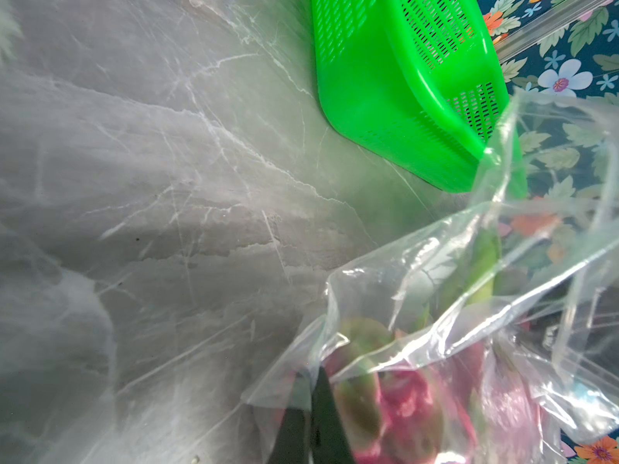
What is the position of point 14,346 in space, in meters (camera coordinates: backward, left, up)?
(-0.094, 0.105, -0.038)

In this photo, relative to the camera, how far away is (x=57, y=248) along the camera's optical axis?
107mm

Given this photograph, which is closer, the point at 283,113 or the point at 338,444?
the point at 338,444

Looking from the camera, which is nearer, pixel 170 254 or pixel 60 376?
pixel 60 376

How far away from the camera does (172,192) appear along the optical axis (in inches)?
5.47

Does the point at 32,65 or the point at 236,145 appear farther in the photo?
the point at 236,145

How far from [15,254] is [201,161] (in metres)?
0.09

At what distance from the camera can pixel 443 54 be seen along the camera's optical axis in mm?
421

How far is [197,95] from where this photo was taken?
0.524 feet

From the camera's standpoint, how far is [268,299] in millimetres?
165

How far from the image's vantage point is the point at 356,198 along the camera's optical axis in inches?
9.76

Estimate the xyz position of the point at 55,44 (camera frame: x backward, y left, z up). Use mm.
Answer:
(-119, 113, 79)

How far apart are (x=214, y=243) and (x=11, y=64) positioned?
0.10m

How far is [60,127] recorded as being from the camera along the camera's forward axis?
0.11 metres

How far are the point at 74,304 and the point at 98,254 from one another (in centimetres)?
2.0

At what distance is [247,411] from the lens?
0.469 feet

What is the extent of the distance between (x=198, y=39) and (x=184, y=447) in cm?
21.4
